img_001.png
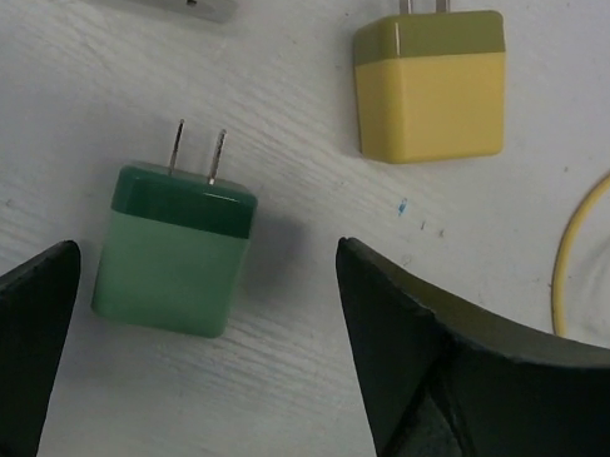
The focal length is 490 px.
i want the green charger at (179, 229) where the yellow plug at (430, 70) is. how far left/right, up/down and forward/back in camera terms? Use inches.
right: 2.9 inches / up: 1.8 inches / forward: 0.3 inches
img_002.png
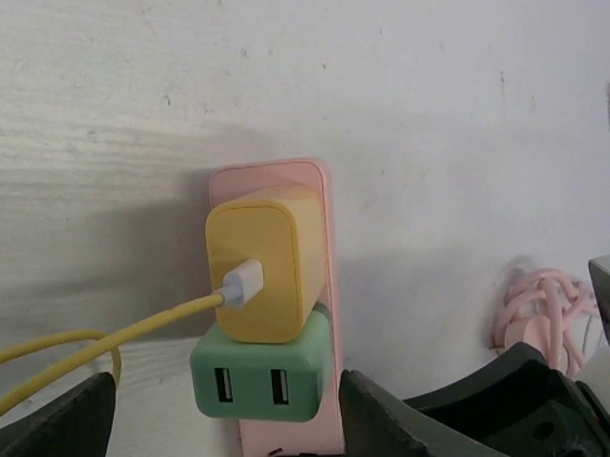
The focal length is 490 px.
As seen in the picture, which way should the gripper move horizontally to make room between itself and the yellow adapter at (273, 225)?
left
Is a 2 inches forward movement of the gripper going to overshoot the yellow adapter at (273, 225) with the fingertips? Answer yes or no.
yes
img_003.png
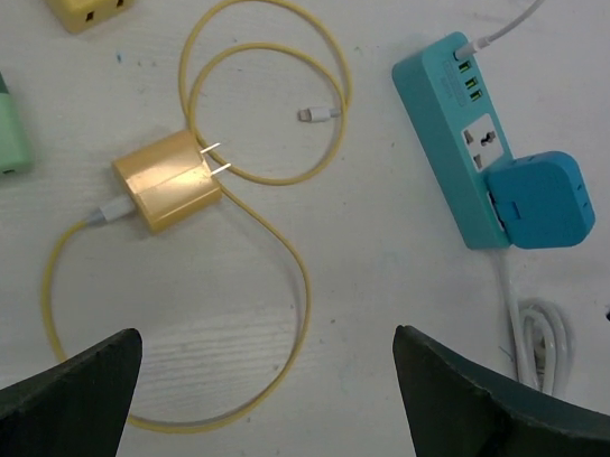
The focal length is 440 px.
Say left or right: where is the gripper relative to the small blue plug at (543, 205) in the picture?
left
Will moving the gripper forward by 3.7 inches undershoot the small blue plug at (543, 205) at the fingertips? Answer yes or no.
yes
